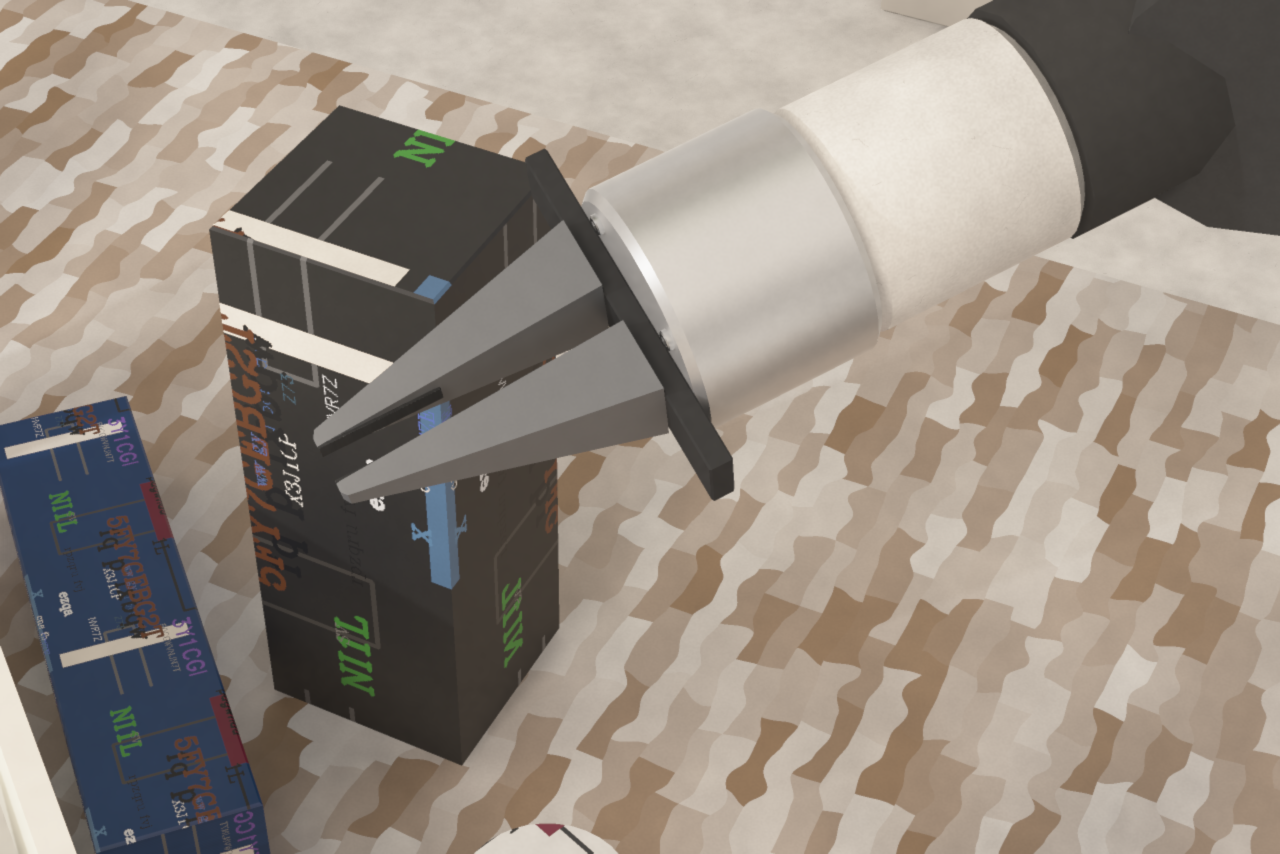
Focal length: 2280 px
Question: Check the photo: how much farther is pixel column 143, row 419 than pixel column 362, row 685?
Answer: ~4.6 in

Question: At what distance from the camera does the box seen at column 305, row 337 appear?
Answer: ~23.8 in

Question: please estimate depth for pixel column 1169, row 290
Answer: ~77.0 in

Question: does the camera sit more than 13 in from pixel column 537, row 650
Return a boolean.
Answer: true

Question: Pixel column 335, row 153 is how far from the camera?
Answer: ~24.4 in

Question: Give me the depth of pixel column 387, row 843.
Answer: ~26.6 in

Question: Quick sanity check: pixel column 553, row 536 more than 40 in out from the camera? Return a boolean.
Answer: false

